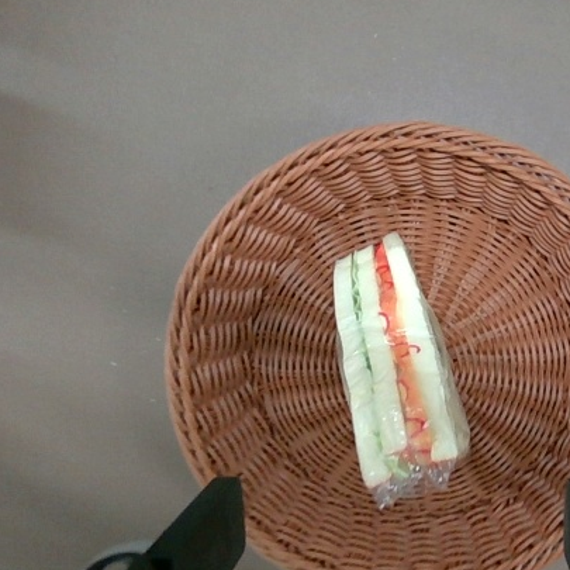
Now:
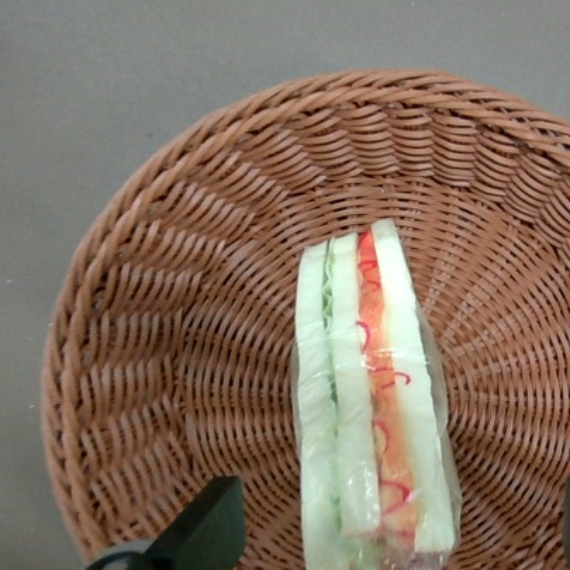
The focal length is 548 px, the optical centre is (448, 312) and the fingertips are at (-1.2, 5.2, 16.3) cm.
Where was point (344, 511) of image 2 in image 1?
[382, 439]
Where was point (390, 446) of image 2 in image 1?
[409, 395]
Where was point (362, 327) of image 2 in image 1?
[383, 316]
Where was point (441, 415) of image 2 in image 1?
[445, 372]
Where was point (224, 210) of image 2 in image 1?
[273, 240]
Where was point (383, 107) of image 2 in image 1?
[380, 152]
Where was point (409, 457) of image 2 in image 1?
[422, 400]
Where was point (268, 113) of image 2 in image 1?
[298, 169]
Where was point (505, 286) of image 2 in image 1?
[490, 271]
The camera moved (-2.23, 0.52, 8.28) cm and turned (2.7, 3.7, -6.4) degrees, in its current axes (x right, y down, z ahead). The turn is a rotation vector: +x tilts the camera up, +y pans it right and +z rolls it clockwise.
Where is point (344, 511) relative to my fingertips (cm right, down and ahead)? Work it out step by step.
In image 1: (382, 439)
Lens distortion: small
Without the rotation = (382, 439) rotated by (-2.7, -3.7, 6.4) degrees = (329, 458)
Parallax in y = 458 - 511 = -53 px
Pixels from centre = 458 - 312 = 146 px
Depth = (focal length × move down - pixels from centre × move ahead) / parallax = (548 × 0.52 - 146 × 8.28) / (-53) = (284.96 - 1208.88) / (-53) = -923.92 / (-53) = 17.4 cm
Right of the camera = (x - centre x) × depth / focal length = (344 - 448) × 17.4 / 548 = -3.3 cm
Down from the camera = (y - centre y) × depth / focal length = (511 - 312) × 17.4 / 548 = 6.3 cm
Offset = (right, down, depth) - fingertips = (-3.3, 6.3, 17.4) - (-1.2, 5.2, 16.3) = (-2.1, 1.1, 1.1) cm
Between the fingers? maybe
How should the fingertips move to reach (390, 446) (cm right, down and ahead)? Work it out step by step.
In image 1: (409, 395)
Lens distortion: small
Without the rotation = (409, 395) rotated by (-2.7, -3.7, 6.4) degrees = (362, 415)
Parallax in y = 415 - 446 = -31 px
Pixels from centre = 415 - 312 = 103 px
Depth = (focal length × move down - pixels from centre × move ahead) / parallax = (548 × 0.52 - 103 × 8.28) / (-31) = (284.96 - 852.84) / (-31) = -567.88 / (-31) = 18.3 cm
Right of the camera = (x - centre x) × depth / focal length = (390 - 448) × 18.3 / 548 = -1.9 cm
Down from the camera = (y - centre y) × depth / focal length = (446 - 312) × 18.3 / 548 = 4.5 cm
Offset = (right, down, depth) - fingertips = (-1.9, 4.5, 18.3) - (-1.2, 5.2, 16.3) = (-0.7, -0.7, 2.0) cm
Between the fingers? no
